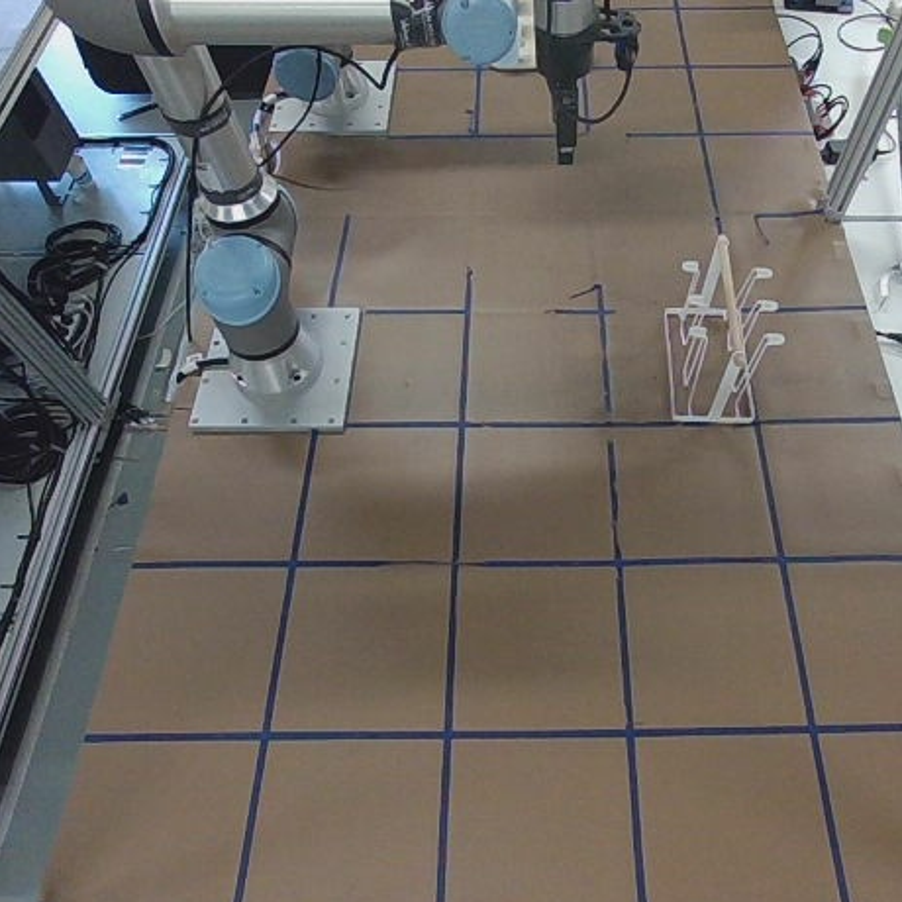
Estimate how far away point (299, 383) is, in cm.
118.5
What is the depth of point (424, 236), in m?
1.393
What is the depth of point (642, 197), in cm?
144.8
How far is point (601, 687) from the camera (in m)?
0.975
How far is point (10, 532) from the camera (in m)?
1.811
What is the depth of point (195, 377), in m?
1.221
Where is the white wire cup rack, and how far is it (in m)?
(716, 348), 1.234 m
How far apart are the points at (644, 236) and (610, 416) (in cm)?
42.2
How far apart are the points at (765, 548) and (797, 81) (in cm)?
118.2
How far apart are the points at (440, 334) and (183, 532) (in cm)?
52.5
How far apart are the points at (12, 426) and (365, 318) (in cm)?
128.7
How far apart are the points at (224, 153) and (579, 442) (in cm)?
65.4
